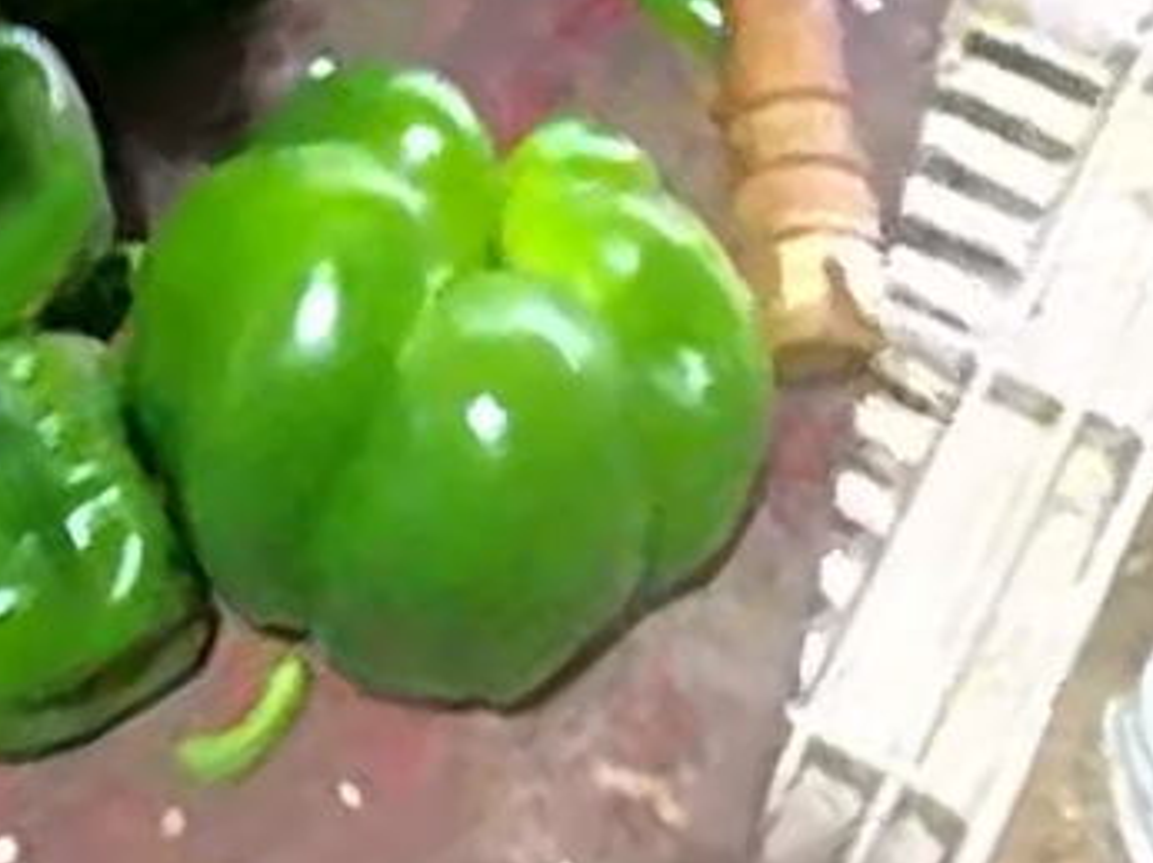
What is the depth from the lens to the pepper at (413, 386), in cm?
40.2
